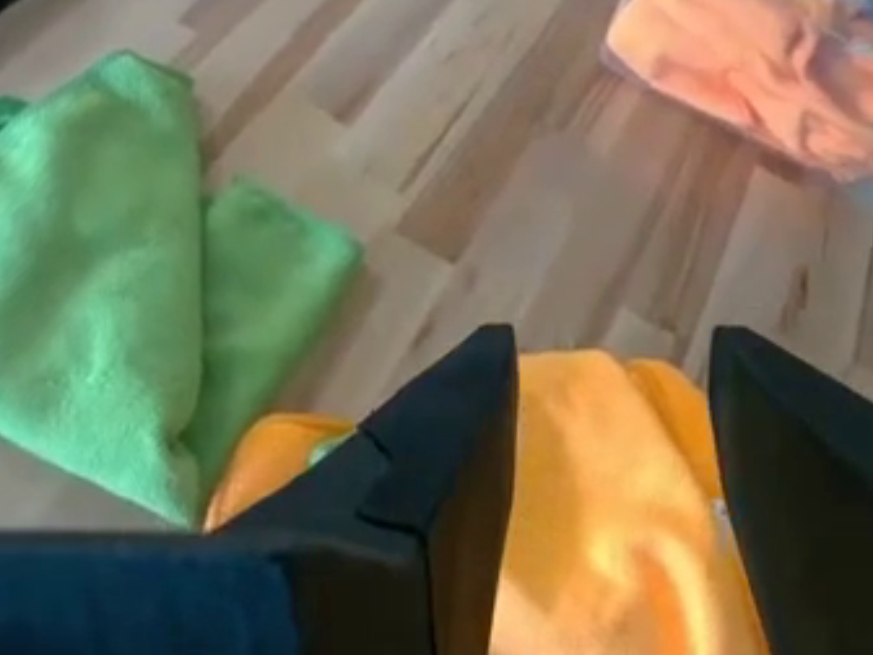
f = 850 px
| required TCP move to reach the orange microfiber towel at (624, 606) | 2.0 cm right; 19.3 cm down; 15.7 cm forward |
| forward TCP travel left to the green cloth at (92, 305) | 22.0 cm |
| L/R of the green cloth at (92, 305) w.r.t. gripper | Left |
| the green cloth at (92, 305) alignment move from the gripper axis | 20.1 cm left; 9.6 cm down |
